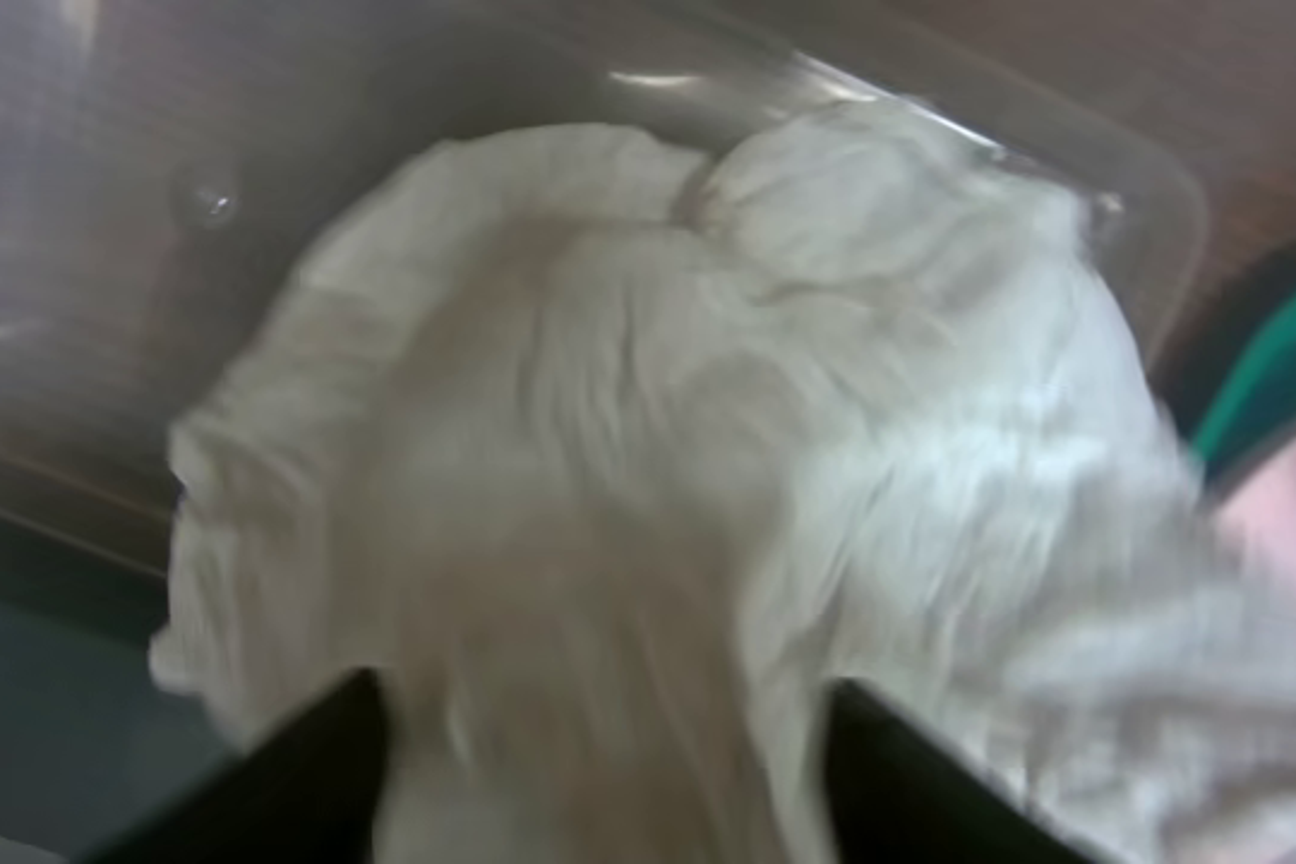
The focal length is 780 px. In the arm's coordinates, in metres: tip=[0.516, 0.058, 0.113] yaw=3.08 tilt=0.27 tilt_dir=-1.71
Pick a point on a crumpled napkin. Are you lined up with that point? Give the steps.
Crumpled napkin: at (656, 457)
Going straight down, the gripper lands at: (597, 483)
Gap right in the picture ≈ 0.010 m
Gap up in the picture ≈ 0.024 m
Picture right, in the arm's axes = (cos(yaw), sin(yaw)) = (cos(3.08), sin(3.08)) = (-0.998, 0.062)
Picture up, in the arm's axes = (-sin(yaw), cos(yaw)) = (-0.062, -0.998)
Move = gap right × picture right + gap up × picture up = 0.010 × (-0.998, 0.062) + 0.024 × (-0.062, -0.998) = (-0.011, -0.023) m
Goal = tip + move = (0.516, 0.058) + (-0.011, -0.023) = (0.505, 0.035) m
Distance to move = √((-0.011)² + (-0.023)²) = 0.025 m
Lined up (within 0.02 m)? 0.025 ≥ 0.02, so no
